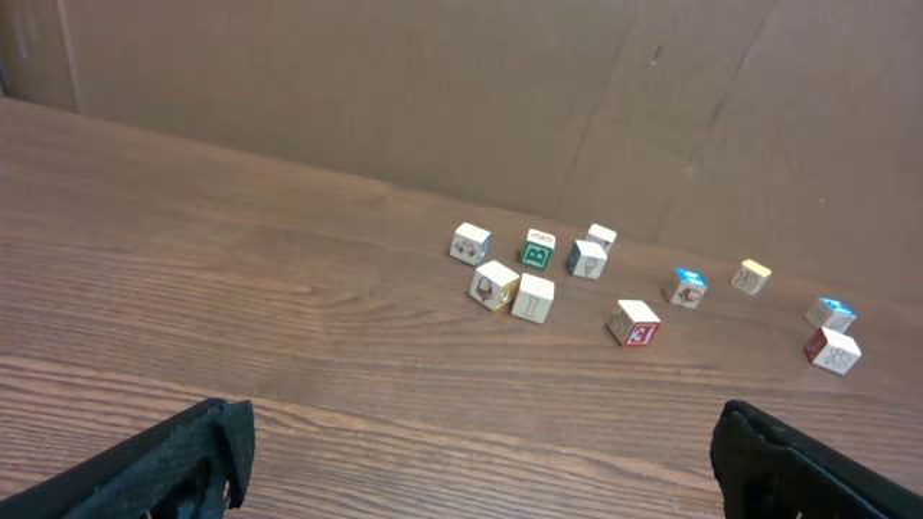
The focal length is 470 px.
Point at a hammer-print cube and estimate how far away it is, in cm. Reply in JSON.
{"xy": [831, 316], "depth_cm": 52.4}
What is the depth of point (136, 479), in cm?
7.0
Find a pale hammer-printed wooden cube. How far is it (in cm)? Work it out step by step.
Location: (495, 281)
Endpoints: (475, 274), (513, 297)
Span in the image = sqrt((513 - 475)^2 + (297 - 274)^2) = 44 px
Real span: about 4.0 cm
Depth = focal length * real span / span in the image = 470 * 4.0 / 44 = 42.7 cm
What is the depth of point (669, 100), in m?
0.558
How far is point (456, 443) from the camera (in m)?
0.290
